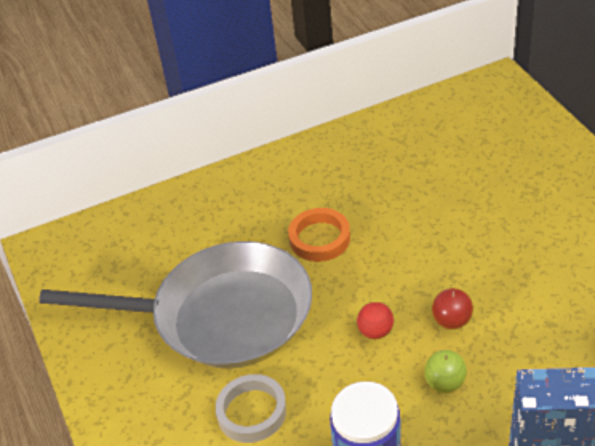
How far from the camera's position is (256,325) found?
1547 mm

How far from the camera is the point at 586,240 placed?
160.6 cm

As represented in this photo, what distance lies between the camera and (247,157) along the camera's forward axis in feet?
5.993

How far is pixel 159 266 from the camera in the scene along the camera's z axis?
5.442ft

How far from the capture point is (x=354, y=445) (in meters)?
1.235

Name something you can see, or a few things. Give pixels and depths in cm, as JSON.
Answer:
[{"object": "pan", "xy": [219, 302], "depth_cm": 158.6}, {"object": "box", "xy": [578, 430], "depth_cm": 118.0}]

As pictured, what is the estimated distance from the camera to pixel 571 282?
154.8 cm

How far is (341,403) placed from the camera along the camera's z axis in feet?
4.127

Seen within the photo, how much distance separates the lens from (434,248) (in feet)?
5.337
